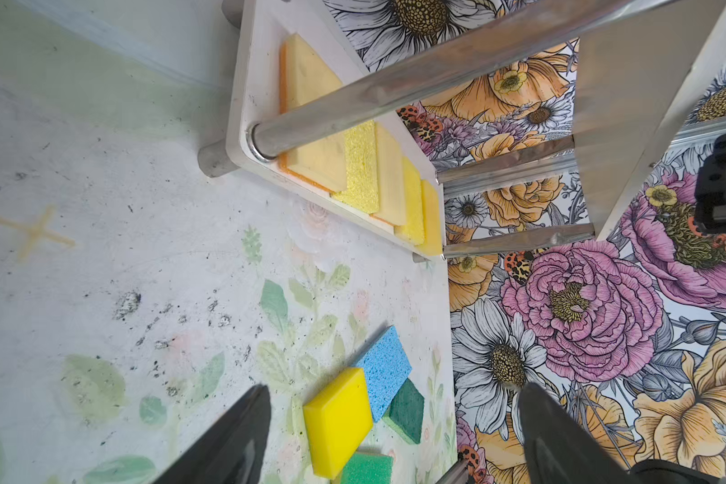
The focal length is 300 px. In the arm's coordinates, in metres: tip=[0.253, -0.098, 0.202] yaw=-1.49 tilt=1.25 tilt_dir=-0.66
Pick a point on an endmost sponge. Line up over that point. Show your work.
Endmost sponge: at (403, 417)
Going straight down, the gripper lands at: (94, 370)
Error right in the image ≈ 0.387 m
Error up in the image ≈ -0.098 m
Image right, in the arm's axes = (cos(yaw), sin(yaw)) = (cos(-1.49), sin(-1.49)) = (0.081, -0.997)
Image up, in the arm's axes = (-sin(yaw), cos(yaw)) = (0.997, 0.081)
Move = error right * image right + error up * image up = 0.387 * (0.081, -0.997) + (-0.098) * (0.997, 0.081) = (-0.066, -0.394) m
New position = tip + move = (0.253, -0.098) + (-0.066, -0.394) = (0.187, -0.492) m
Length of the move = sqrt((-0.066)^2 + (-0.394)^2) = 0.399 m
Lined up already (within 0.02 m)? 0.399 >= 0.02, so no
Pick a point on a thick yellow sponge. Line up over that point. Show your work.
Thick yellow sponge: at (315, 161)
Going straight down, the gripper lands at: (94, 370)
Error right in the image ≈ 0.079 m
Error up in the image ≈ 0.149 m
Image right, in the arm's axes = (cos(yaw), sin(yaw)) = (cos(-1.49), sin(-1.49)) = (0.081, -0.997)
Image up, in the arm's axes = (-sin(yaw), cos(yaw)) = (0.997, 0.081)
Move = error right * image right + error up * image up = 0.079 * (0.081, -0.997) + 0.149 * (0.997, 0.081) = (0.155, -0.067) m
New position = tip + move = (0.253, -0.098) + (0.155, -0.067) = (0.408, -0.165) m
Length of the move = sqrt(0.155^2 + (-0.067)^2) = 0.169 m
Lined up already (within 0.02 m)? 0.169 >= 0.02, so no
